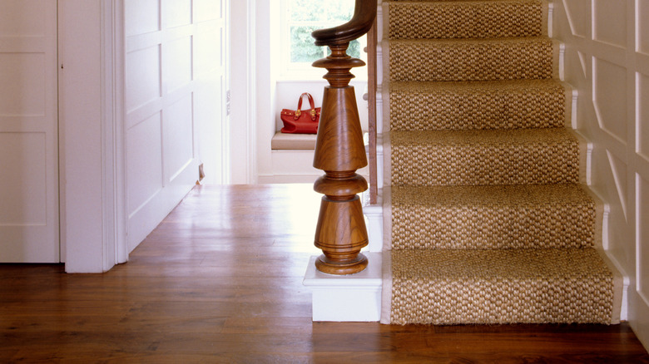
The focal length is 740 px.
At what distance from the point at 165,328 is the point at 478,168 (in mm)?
1212

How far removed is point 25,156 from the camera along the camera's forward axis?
295 cm

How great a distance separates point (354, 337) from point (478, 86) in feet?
3.97

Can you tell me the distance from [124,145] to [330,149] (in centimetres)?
106

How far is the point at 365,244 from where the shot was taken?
2357 mm

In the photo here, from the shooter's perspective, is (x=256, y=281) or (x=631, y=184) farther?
(x=256, y=281)

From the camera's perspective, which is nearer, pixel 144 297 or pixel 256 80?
pixel 144 297

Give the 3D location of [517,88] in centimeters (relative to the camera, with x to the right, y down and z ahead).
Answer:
(74, -36, 283)

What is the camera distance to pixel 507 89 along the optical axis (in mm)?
2826

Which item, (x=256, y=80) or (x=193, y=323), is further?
(x=256, y=80)

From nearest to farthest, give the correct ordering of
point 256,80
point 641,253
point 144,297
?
point 641,253, point 144,297, point 256,80

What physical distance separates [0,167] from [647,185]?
2372mm

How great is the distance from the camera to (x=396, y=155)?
8.63ft

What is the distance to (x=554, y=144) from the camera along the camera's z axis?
8.55 ft

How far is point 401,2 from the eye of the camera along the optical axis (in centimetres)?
336

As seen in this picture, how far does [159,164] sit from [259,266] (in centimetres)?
102

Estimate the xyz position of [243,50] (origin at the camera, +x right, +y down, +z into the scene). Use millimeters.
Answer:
(-669, -1087, 6090)

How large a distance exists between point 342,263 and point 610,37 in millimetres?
1142

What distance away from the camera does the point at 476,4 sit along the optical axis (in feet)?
10.9

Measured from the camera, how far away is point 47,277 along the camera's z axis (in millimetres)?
2834

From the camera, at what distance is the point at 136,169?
10.6 ft

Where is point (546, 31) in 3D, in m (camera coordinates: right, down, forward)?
(0.98, -0.67, 3.28)

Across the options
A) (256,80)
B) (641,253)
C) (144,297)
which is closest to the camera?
(641,253)
